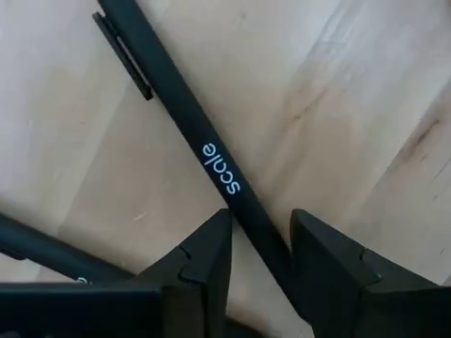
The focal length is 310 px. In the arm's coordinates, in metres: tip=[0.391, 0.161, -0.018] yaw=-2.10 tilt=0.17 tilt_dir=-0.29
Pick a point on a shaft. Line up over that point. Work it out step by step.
Shaft: pixel (256, 225)
Where the gripper would land: (267, 224)
Gap right in the image ≈ -0.004 m
Gap up in the image ≈ 0.002 m
Image right, in the arm's axes = (cos(yaw), sin(yaw)) = (cos(-2.10), sin(-2.10)) = (-0.505, -0.863)
Image up, in the arm's axes = (-sin(yaw), cos(yaw)) = (0.863, -0.505)
Move = gap right × image right + gap up × image up = -0.004 × (-0.505, -0.863) + 0.002 × (0.863, -0.505) = (0.004, 0.002) m
New position = tip + move = (0.391, 0.161) + (0.004, 0.002) = (0.395, 0.163) m
Distance to move = √(0.004² + 0.002²) = 0.004 m
Lined up already (within 0.02 m)? 0.004 < 0.02, so yes
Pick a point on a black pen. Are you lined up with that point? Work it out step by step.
Black pen: pixel (219, 169)
Where the gripper would land: (267, 224)
Gap right in the image ≈ -0.016 m
Gap up in the image ≈ 0.022 m
Image right, in the arm's axes = (cos(yaw), sin(yaw)) = (cos(-2.10), sin(-2.10)) = (-0.505, -0.863)
Image up, in the arm's axes = (-sin(yaw), cos(yaw)) = (0.863, -0.505)
Move = gap right × image right + gap up × image up = -0.016 × (-0.505, -0.863) + 0.022 × (0.863, -0.505) = (0.027, 0.003) m
New position = tip + move = (0.391, 0.161) + (0.027, 0.003) = (0.418, 0.164) m
Distance to move = √(0.027² + 0.003²) = 0.027 m
Lined up (within 0.02 m)? 0.027 ≥ 0.02, so no
